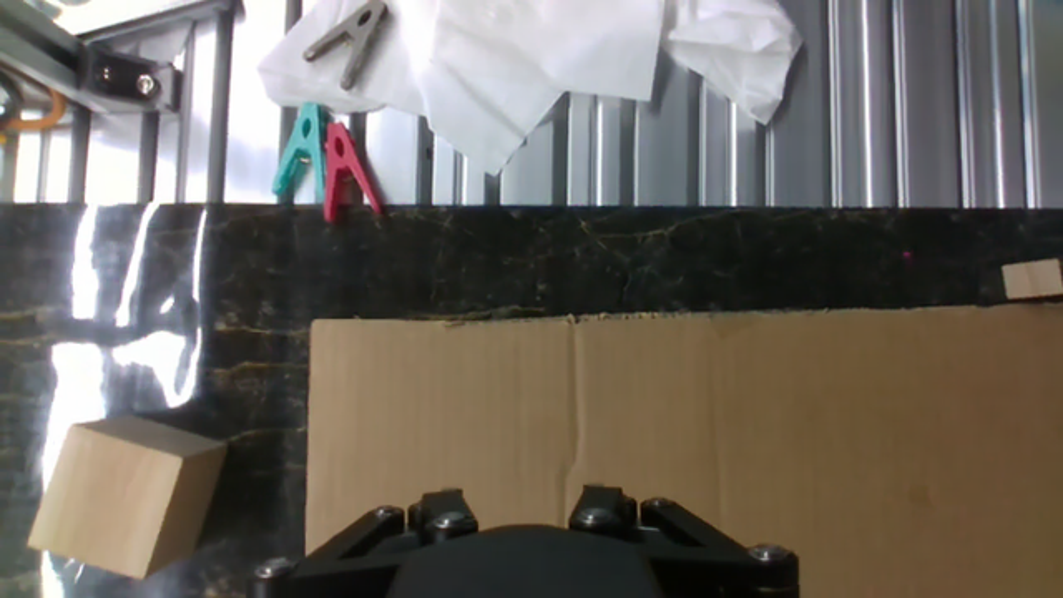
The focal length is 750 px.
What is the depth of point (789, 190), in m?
0.445
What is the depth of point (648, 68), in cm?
44.0
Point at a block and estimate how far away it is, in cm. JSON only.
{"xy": [135, 479], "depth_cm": 36.2}
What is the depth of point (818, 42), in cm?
45.5
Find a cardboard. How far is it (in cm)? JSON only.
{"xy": [847, 431], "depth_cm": 42.3}
